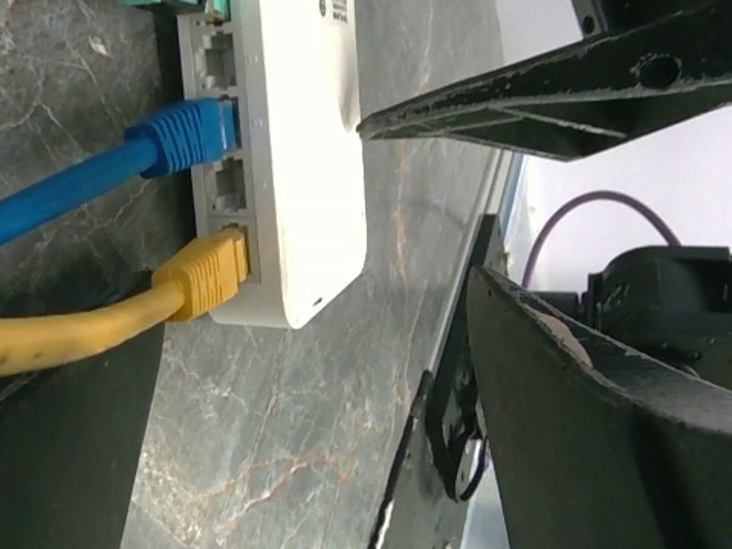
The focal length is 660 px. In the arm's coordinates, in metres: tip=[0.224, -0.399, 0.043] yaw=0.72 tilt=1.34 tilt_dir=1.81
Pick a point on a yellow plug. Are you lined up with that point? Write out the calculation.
Yellow plug: at (204, 269)
Where the gripper would land if lowered vertically: (260, 286)
Offset right in the picture ~ -0.025 m
Offset up in the picture ~ 0.003 m
Picture right, in the arm's axes = (cos(yaw), sin(yaw)) = (cos(0.72), sin(0.72)) = (0.752, 0.659)
Picture up, in the arm's axes = (-sin(yaw), cos(yaw)) = (-0.659, 0.752)
Move = offset right * picture right + offset up * picture up = -0.025 * (0.752, 0.659) + 0.003 * (-0.659, 0.752) = (-0.021, -0.014) m
Goal = tip + move = (0.224, -0.399) + (-0.021, -0.014) = (0.203, -0.413) m
Distance to move = sqrt((-0.021)**2 + (-0.014)**2) = 0.025 m
Lined up (within 0.02 m)? 0.025 >= 0.02, so no
